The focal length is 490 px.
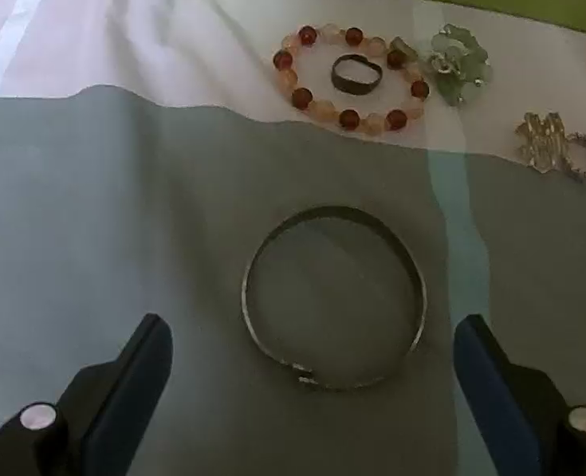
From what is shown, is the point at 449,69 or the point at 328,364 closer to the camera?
the point at 328,364

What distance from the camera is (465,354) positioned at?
4.49 inches

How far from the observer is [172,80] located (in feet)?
0.597

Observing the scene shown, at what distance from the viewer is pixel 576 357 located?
15.2 centimetres

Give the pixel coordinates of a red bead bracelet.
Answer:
[350,121]

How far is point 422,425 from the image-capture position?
143 millimetres

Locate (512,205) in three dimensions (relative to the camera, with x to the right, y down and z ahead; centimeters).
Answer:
(8.3, -1.1, 17.3)

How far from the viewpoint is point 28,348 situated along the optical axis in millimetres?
144

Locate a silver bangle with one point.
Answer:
(333, 297)

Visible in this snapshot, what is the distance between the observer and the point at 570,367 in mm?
151

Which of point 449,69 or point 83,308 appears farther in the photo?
point 449,69

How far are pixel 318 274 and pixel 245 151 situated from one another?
52 mm

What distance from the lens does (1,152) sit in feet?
0.550

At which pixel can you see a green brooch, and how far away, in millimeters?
[458, 61], 185 millimeters

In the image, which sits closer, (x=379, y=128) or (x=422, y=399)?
(x=422, y=399)

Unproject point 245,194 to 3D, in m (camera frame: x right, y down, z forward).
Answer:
(-0.016, -0.015, 0.167)

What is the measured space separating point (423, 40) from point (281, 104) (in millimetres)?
75

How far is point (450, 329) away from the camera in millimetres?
155

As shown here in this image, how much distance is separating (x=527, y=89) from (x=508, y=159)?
0.042 m

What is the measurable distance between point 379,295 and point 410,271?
0.045 feet
